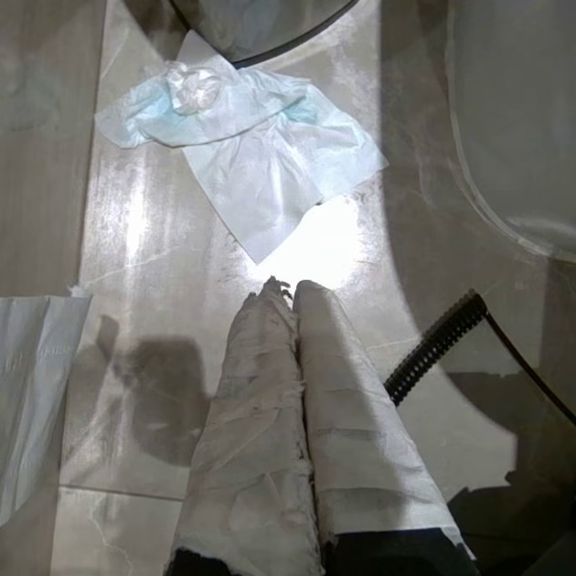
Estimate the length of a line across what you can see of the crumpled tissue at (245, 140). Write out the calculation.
Physical size ≈ 19.1 cm
Opposite edges: (167, 75), (319, 203)
Size in the image = sqrt((319 - 167)^2 + (203 - 75)^2) = 199 px
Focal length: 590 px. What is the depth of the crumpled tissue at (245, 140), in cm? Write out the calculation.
Distance = focal length * physical size / size in the image = 590 * 19.1 / 199 = 56.6 cm
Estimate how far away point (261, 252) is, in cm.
58.2
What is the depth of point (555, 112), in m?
0.421
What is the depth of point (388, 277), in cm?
58.6
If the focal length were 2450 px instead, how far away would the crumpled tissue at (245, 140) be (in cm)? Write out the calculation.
Distance = focal length * physical size / size in the image = 2450 * 19.1 / 199 = 235.2 cm
